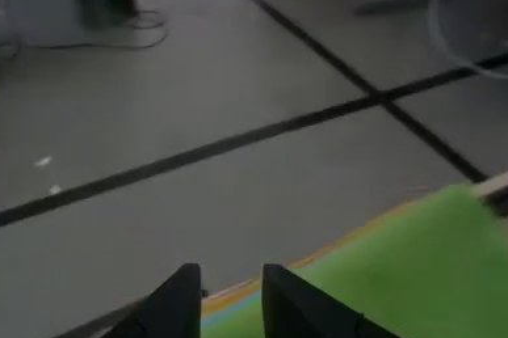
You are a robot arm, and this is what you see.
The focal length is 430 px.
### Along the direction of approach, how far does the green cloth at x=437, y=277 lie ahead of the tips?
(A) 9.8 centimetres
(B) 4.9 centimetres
A

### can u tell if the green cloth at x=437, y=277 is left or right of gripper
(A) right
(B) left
A

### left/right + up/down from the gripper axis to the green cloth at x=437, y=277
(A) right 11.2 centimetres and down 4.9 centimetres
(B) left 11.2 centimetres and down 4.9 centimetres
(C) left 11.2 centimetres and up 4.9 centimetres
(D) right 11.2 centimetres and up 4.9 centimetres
A

